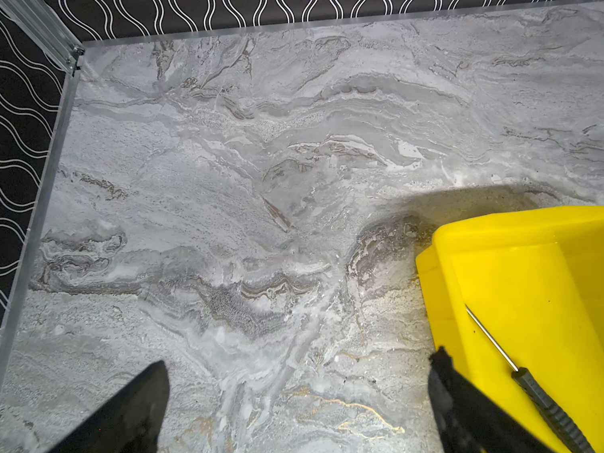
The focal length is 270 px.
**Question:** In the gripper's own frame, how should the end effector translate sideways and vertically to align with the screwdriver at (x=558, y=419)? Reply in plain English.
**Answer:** In the gripper's own frame, pointing the fingers straight at the screwdriver at (x=558, y=419) calls for a shift of 22.4 centimetres right and 15.6 centimetres down.

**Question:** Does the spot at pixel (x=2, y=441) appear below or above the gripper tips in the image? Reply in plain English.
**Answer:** In the image, the spot at pixel (x=2, y=441) is below the gripper tips.

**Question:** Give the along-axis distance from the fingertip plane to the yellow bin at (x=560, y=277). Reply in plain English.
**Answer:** Depth-wise, along the approach, the yellow bin at (x=560, y=277) lies in front of the fingers by 17.5 centimetres.

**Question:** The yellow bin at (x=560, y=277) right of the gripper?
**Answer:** Yes.

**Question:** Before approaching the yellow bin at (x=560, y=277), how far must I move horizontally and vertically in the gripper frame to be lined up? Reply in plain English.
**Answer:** The alignment correction needed for the yellow bin at (x=560, y=277) in the end effector's frame is 27.9 centimetres right and 8.5 centimetres down.

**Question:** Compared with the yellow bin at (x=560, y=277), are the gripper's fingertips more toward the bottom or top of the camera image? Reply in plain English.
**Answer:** The gripper's fingertips are nearer the bottom of the camera image than the yellow bin at (x=560, y=277).

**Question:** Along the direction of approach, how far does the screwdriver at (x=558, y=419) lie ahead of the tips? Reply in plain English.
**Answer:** Depth-wise, along the approach, the screwdriver at (x=558, y=419) lies in front of the fingers by 7.8 centimetres.

